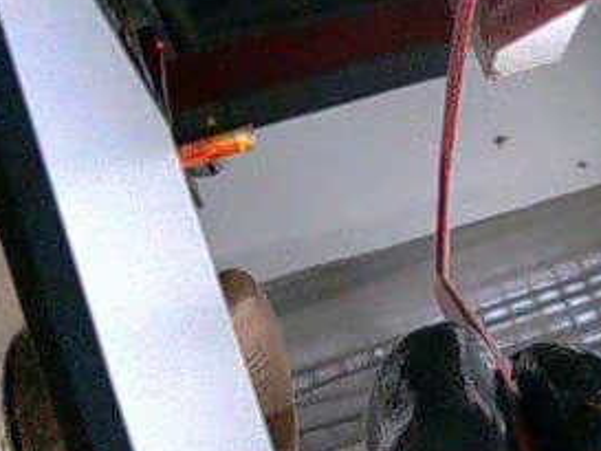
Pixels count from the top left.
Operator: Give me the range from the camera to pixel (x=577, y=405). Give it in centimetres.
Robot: approx. 7.1 cm
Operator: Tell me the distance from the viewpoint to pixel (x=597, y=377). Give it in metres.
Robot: approx. 0.075 m
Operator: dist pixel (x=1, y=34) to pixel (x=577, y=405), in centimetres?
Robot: approx. 47.5 cm
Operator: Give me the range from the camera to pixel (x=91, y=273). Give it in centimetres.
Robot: approx. 49.4 cm
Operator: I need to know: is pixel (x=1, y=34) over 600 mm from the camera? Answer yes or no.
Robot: no
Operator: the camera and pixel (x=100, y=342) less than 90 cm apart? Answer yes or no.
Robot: yes
